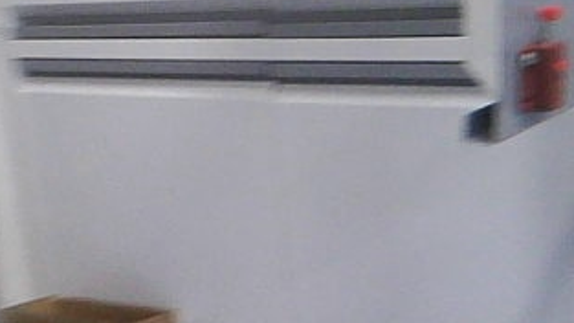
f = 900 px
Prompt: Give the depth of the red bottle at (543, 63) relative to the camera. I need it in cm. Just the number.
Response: 49.2

